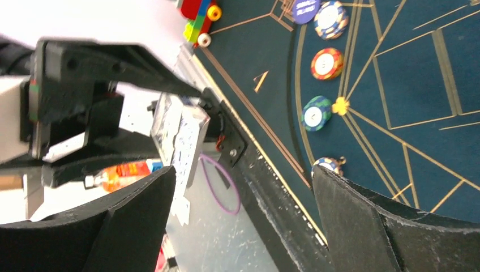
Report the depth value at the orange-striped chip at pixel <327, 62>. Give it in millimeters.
322 mm.
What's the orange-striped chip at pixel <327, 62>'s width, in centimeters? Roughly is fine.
4 cm.
